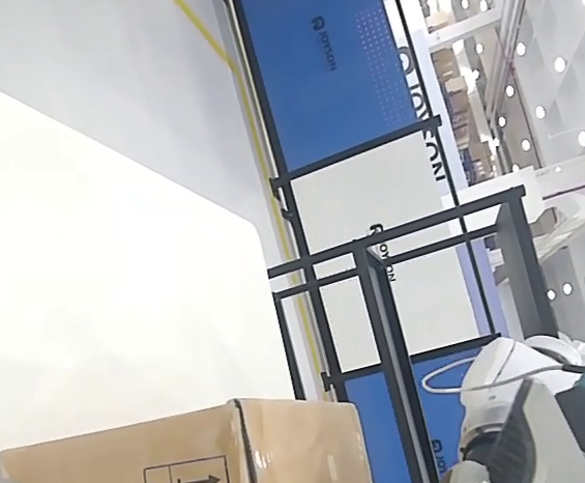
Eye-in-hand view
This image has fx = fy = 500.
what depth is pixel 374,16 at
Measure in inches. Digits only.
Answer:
138.3
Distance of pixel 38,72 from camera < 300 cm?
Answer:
Yep
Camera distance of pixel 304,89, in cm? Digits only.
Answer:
359.0
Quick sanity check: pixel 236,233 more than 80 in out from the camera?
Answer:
Nope
